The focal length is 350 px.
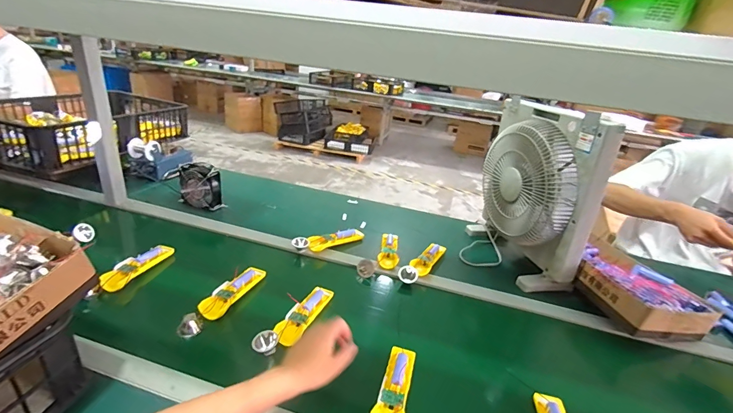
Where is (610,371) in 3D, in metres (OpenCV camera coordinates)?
(0.509, 0.344, 0.738)

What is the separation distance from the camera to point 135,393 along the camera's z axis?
1.715 feet

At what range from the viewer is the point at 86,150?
3.466 ft

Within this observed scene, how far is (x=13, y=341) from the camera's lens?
1.356 ft

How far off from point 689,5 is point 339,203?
101.2cm

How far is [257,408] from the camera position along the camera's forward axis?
0.436 m

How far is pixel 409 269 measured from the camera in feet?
2.749

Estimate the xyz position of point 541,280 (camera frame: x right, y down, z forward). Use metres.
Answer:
(0.433, 0.183, 0.875)

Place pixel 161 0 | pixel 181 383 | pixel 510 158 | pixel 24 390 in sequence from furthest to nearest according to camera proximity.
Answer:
pixel 510 158, pixel 181 383, pixel 24 390, pixel 161 0

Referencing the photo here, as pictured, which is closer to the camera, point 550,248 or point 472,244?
point 550,248

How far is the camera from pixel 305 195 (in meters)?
1.263

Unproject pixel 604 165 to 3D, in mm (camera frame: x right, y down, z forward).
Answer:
(482, -84, 717)

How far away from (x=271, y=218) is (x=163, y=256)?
348 mm

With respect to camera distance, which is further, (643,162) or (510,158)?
(643,162)

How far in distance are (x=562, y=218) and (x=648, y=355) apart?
318 mm

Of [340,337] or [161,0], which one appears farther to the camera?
[340,337]

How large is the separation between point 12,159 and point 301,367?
108.8cm

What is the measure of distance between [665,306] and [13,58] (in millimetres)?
2379

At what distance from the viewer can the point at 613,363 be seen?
29.26 inches

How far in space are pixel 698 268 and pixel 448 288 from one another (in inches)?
33.36

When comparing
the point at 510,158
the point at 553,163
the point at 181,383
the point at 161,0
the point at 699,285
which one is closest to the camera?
the point at 161,0

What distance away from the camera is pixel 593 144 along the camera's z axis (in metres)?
0.714

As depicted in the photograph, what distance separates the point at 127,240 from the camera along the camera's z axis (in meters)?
1.130
